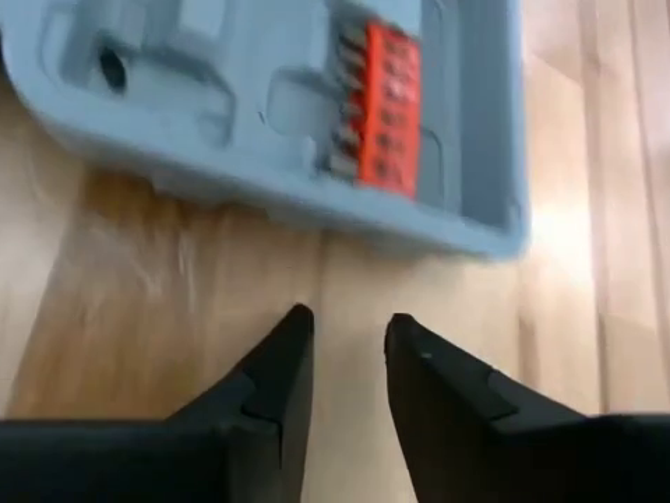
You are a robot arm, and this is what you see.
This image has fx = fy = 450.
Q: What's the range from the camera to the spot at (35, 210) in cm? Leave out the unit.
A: 8.4
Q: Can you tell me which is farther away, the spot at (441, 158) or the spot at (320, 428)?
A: spot at (441, 158)
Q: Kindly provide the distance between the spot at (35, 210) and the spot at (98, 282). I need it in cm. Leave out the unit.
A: 1.8
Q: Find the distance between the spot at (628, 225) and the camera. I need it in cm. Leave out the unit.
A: 20.1
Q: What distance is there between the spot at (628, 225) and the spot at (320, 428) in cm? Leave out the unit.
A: 17.0
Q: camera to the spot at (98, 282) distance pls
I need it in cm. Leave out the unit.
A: 8.6
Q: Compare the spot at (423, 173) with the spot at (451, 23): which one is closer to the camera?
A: spot at (423, 173)
